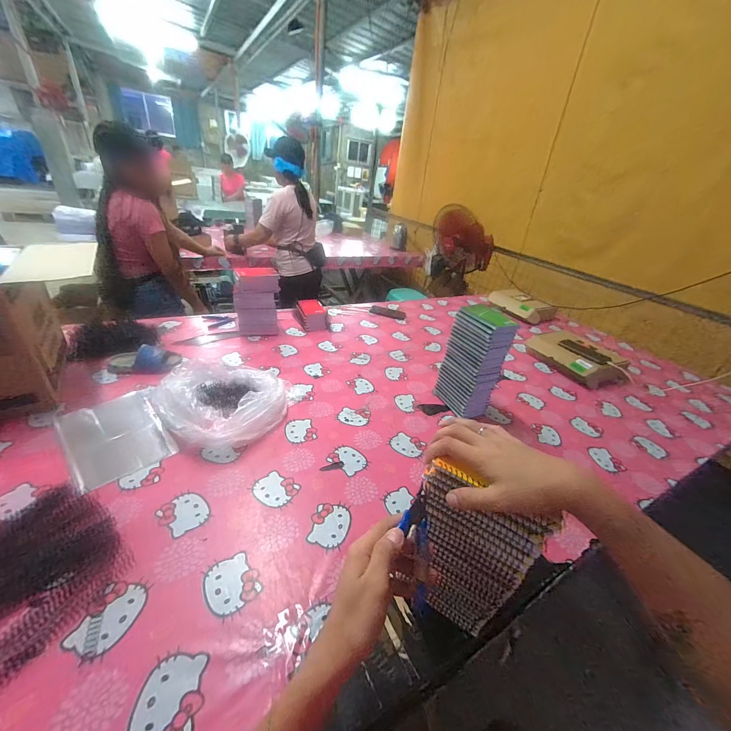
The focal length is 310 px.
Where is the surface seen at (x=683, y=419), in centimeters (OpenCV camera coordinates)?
(109.9, 18.7, 107.0)

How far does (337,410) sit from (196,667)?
540mm

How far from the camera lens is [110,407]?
0.753 meters

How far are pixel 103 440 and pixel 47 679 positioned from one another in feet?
1.382

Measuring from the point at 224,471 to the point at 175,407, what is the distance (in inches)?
6.87

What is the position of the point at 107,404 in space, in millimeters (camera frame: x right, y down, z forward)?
(-633, 97, 759)

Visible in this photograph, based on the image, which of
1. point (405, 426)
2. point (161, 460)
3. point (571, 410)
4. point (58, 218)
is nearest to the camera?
point (161, 460)

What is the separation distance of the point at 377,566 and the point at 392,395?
66.2cm

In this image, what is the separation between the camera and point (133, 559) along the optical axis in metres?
0.484

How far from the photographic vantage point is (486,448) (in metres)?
0.347

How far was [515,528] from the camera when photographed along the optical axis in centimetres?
32.1

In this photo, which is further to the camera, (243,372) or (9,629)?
(243,372)

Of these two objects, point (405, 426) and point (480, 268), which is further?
point (480, 268)

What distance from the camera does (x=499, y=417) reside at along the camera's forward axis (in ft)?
2.951

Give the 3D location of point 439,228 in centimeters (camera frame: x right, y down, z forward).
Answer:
(54.2, -99.7, 225.8)

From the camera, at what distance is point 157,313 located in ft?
4.971

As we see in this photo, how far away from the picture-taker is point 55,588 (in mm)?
441

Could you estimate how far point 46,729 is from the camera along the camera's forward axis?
33.8 centimetres

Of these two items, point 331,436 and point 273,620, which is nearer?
point 273,620

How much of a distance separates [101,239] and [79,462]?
3.974 feet

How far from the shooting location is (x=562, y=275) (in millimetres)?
2052

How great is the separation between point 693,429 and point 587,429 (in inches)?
18.49

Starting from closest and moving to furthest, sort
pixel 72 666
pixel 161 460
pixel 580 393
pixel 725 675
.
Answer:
pixel 725 675 → pixel 72 666 → pixel 161 460 → pixel 580 393
